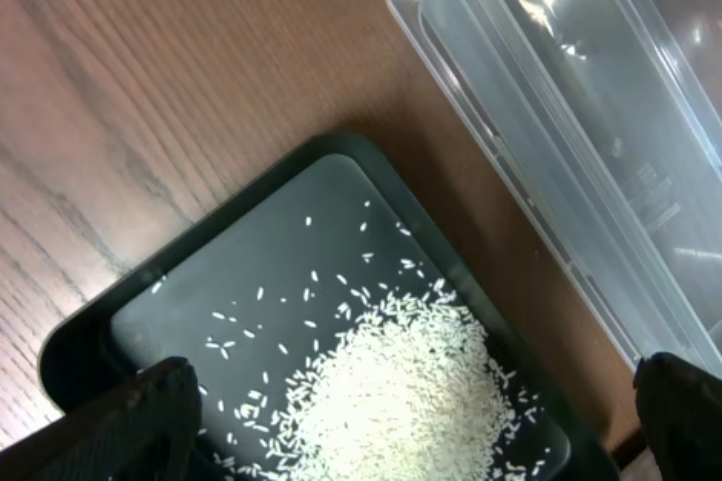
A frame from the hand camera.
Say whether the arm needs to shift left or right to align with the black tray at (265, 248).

left

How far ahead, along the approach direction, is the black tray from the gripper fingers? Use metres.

around 0.163 metres

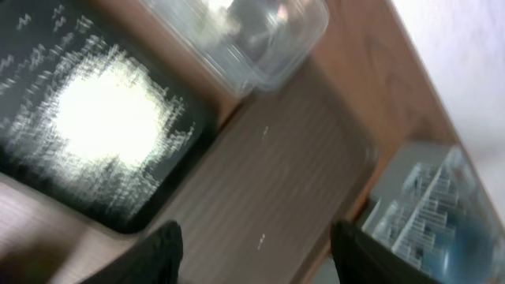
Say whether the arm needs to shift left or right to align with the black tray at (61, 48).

left

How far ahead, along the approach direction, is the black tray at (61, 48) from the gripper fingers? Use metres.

around 0.228 metres

